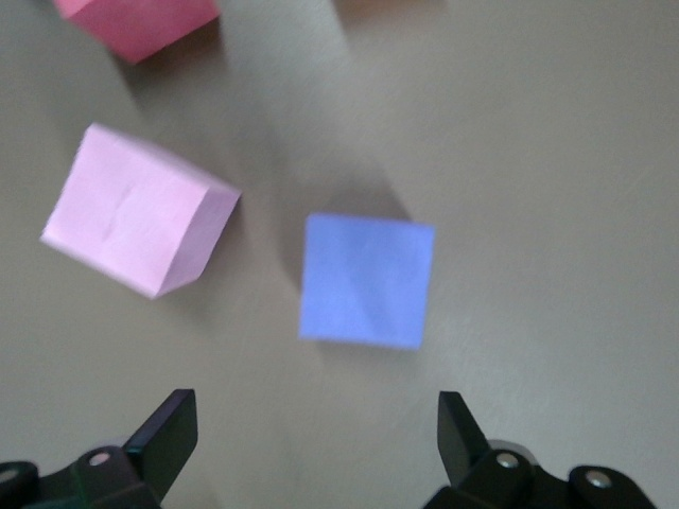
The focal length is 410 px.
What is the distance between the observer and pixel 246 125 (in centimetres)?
24.6

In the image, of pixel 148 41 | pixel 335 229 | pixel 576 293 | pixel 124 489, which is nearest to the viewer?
pixel 124 489

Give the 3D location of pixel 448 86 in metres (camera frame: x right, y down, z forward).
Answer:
(0.062, -0.102, 0.241)

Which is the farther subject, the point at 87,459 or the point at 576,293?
the point at 576,293

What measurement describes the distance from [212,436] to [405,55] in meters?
0.269

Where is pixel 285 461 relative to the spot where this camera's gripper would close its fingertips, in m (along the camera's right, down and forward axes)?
(-0.028, 0.073, 0.109)

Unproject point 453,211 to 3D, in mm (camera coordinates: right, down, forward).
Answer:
(67, -29, 250)

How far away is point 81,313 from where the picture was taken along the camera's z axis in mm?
262

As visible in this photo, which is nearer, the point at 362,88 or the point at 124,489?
the point at 124,489

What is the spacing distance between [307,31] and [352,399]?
0.228 metres

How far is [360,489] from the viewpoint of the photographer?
27.4 cm

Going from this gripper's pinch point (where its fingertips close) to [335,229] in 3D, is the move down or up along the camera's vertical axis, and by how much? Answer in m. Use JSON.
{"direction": "up", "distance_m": 0.076}

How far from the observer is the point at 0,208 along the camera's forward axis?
255 mm

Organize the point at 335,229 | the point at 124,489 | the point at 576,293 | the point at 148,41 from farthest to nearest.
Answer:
the point at 576,293 > the point at 148,41 > the point at 335,229 > the point at 124,489

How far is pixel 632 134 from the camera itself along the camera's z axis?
0.243 metres

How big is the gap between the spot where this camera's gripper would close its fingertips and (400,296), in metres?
0.064

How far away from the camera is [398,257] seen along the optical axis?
190 mm

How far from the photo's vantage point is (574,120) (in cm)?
24.3

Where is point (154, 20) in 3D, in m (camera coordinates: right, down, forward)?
(-0.099, -0.125, 0.213)

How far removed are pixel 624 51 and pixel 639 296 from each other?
0.147 meters

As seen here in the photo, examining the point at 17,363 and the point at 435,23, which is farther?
the point at 17,363

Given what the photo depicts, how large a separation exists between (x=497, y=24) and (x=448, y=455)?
0.232 meters

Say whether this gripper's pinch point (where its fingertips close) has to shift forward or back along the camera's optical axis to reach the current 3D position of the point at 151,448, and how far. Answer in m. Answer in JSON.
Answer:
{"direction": "back", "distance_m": 0.048}

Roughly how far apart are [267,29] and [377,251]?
0.500ft

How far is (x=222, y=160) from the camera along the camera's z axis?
0.249m

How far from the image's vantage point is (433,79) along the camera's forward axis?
241 millimetres

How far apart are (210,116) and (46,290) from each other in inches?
6.06
